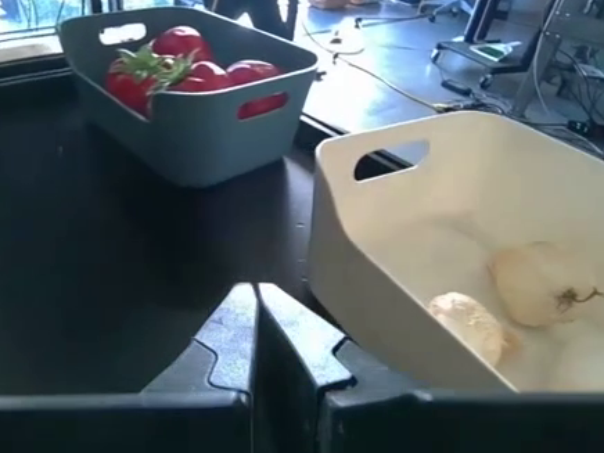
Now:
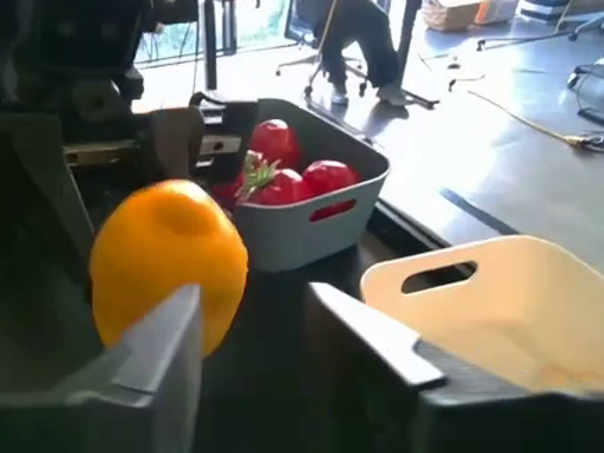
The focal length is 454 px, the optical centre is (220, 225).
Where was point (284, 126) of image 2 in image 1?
[195, 33]
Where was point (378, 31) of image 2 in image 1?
[267, 2]
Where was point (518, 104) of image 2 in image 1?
[393, 76]
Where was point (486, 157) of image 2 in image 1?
[370, 123]
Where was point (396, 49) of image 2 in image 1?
[284, 22]
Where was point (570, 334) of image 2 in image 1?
[520, 212]
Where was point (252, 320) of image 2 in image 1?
[179, 237]
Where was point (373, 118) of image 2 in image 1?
hidden
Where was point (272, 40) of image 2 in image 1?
hidden
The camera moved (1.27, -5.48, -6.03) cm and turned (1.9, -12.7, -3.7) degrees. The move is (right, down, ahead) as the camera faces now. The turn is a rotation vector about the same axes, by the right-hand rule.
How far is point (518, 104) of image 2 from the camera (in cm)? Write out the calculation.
Match in image 1: (393, 76)
Lens distortion: small
Without the rotation = (393, 76) rotated by (-1.9, 12.7, 3.7) degrees = (529, 92)
Shift in y = 92 − 104 = -12 px
Pixels from centre = 92 − 225 = -133 px
Depth = (focal length × move down − pixels from centre × move ahead) / shift = (454 × (-5.48) − (-133) × (-6.03)) / (-12) = (-2487.92 − 801.99) / (-12) = -3289.91 / (-12) = 274.2 cm
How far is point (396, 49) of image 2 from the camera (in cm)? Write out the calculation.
Match in image 1: (284, 22)
Lens distortion: small
Without the rotation = (284, 22) rotated by (-1.9, 12.7, 3.7) degrees = (403, 36)
Shift in y = 36 − 49 = -13 px
Pixels from centre = 36 − 225 = -189 px
Depth = (focal length × move down − pixels from centre × move ahead) / shift = (454 × (-5.48) − (-189) × (-6.03)) / (-13) = (-2487.92 − 1139.67) / (-13) = -3627.59 / (-13) = 279.0 cm
